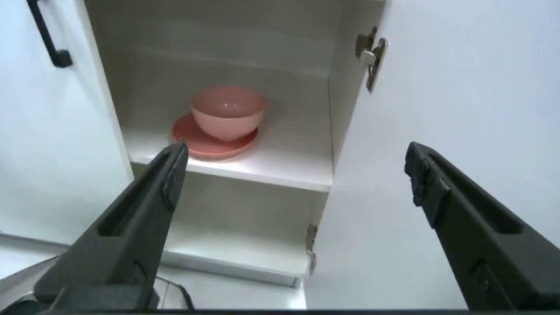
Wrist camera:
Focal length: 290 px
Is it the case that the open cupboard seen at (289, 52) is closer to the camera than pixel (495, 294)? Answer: no
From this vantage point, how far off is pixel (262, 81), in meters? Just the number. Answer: 0.771
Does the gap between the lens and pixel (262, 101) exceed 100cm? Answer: no
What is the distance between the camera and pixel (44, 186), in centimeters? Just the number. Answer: 56.4
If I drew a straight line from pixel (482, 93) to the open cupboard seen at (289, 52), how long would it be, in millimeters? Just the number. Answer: 729
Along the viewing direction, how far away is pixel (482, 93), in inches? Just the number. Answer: 7.1
